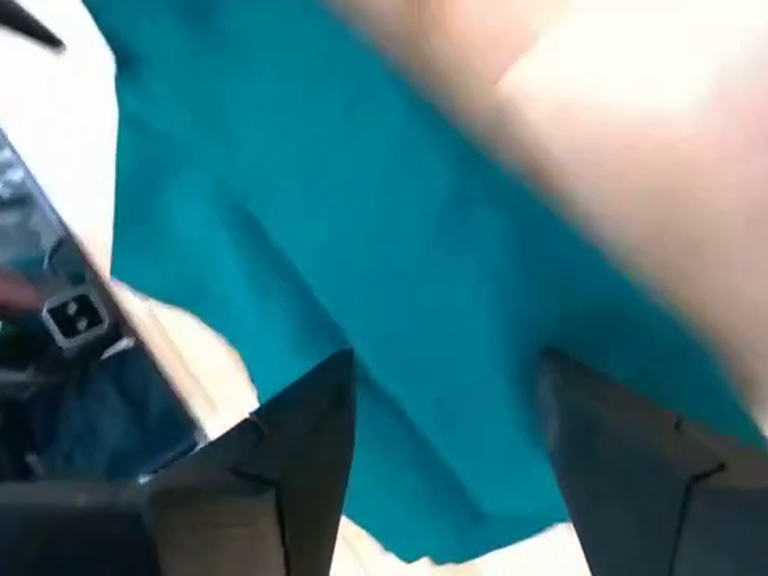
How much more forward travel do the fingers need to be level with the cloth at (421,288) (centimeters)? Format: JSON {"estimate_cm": 5.3}
